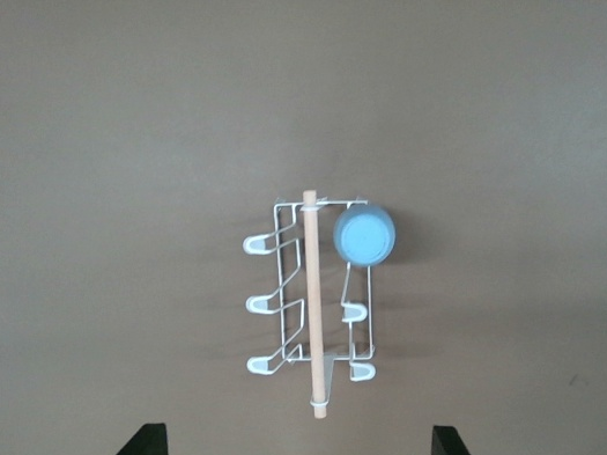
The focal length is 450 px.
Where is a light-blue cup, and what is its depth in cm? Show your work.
Location: (363, 228)
Endpoints: (333, 235), (394, 235)
Size in the image = 394 - 333 = 61 px
True size ≈ 6.7 cm
Distance = focal length × true size / size in the image = 450 × 6.7 / 61 = 49.4 cm
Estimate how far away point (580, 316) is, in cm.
63.9
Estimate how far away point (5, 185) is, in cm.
65.8
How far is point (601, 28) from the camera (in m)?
0.568
